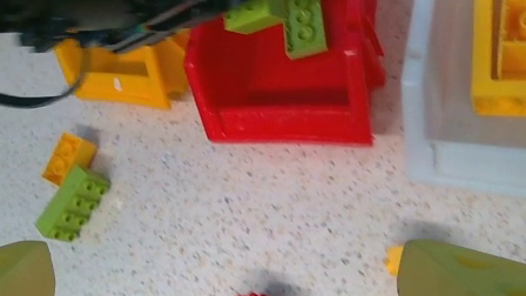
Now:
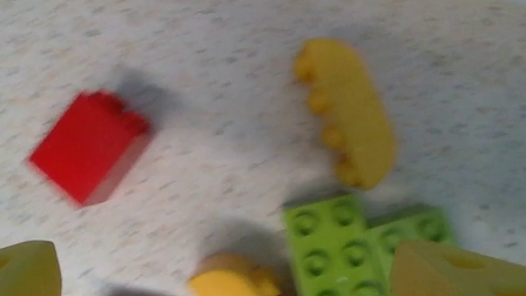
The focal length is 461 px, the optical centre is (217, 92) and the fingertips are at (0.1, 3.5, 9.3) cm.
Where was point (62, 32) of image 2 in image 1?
[225, 248]
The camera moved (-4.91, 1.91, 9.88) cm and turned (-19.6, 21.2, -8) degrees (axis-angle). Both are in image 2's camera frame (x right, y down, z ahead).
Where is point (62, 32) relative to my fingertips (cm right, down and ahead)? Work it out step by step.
Match in image 1: (225, 248)
Lens distortion: small
With the camera's turn undone = (225, 248) rotated by (19.6, -21.2, 8) degrees = (39, 76)
Disparity in y = 76 − 32 = 44 px
Pixels from centre = 76 − 92 = -16 px
Depth = (focal length × move down − pixels from centre × move ahead) ÷ disparity = (461 × 1.91 − (-16) × 9.88) ÷ 44 = (880.51 − (-158.08)) ÷ 44 = 1038.59 ÷ 44 = 23.6 cm
Right of the camera = (x − centre x) × depth ÷ focal length = (62 − 217) × 23.6 ÷ 461 = -7.9 cm
Down from the camera = (y − centre y) × depth ÷ focal length = (32 − 92) × 23.6 ÷ 461 = -3.1 cm
From the fingertips = (right, down, depth) − fingertips = (-7.9, -3.1, 23.6) − (0.1, 3.5, 9.3) = (-8.0, -6.6, 14.3) cm
Is that point where the fingertips would close? no
